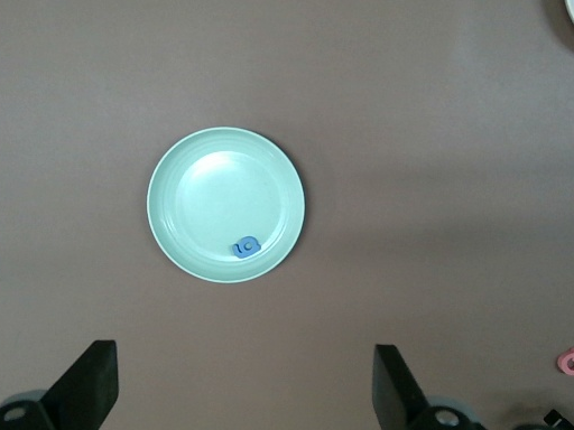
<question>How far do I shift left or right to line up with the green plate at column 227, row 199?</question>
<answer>5.1 cm left or so.</answer>
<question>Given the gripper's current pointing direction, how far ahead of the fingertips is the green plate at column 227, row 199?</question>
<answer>Still 40.8 cm.</answer>
